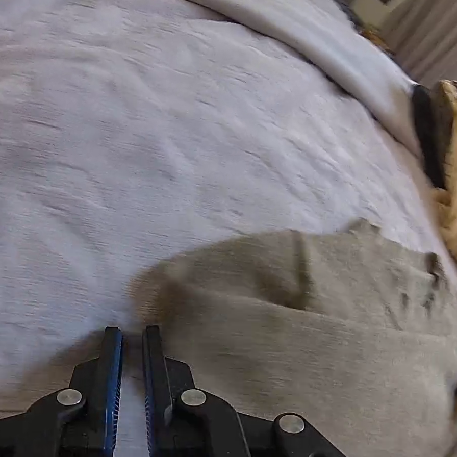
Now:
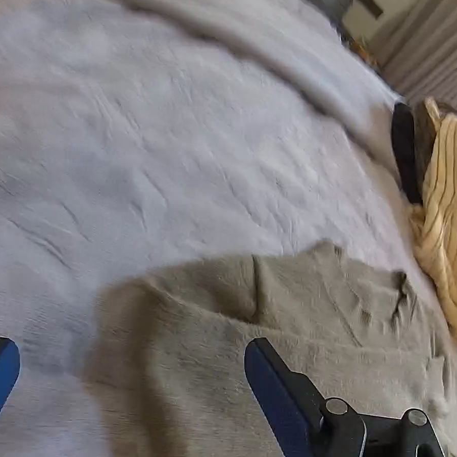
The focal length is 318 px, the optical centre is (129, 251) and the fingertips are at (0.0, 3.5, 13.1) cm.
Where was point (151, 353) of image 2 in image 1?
[187, 345]
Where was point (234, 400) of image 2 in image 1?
[276, 394]
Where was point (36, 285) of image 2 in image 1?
[55, 264]
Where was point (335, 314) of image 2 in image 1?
[377, 296]
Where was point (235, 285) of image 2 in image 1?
[277, 265]
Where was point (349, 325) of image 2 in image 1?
[390, 308]
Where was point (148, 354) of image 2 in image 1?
[184, 346]
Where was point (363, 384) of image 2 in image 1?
[403, 372]
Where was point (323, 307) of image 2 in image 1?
[365, 289]
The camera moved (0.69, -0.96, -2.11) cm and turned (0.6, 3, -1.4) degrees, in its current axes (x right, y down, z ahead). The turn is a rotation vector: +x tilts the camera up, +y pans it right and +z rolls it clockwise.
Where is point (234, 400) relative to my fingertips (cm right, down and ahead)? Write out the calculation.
In image 1: (276, 394)
Lens distortion: too large to triangulate
Depth by eye ≈ 14.4 cm
Right of the camera ≈ 5.4 cm
Down from the camera ≈ 7.7 cm
Offset = (right, down, depth) - fingertips = (5.4, 7.7, 14.4) - (0.0, 3.5, 13.1) = (5.4, 4.2, 1.3) cm
Between the fingers? no
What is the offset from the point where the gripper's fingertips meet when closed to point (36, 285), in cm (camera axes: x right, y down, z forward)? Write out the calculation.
In image 1: (55, 264)
Lens distortion: small
Corrected for the turn = (55, 264) rotated by (-0.6, -3, 1.4) degrees = (37, 265)
Shift in y = 265 - 285 = -20 px
Pixels from centre = 265 - 251 = 14 px
Depth = (focal length · move down - pixels from centre · move ahead) / shift = (318 · (-0.96) - 14 · (-2.11)) / (-20) = (-305.28 - (-29.54)) / (-20) = -275.74 / (-20) = 13.8 cm
Right of the camera ≈ -4.2 cm
Down from the camera ≈ 1.5 cm
Offset = (right, down, depth) - fingertips = (-4.2, 1.5, 13.8) - (0.0, 3.5, 13.1) = (-4.2, -2.0, 0.7) cm
Between the fingers? maybe
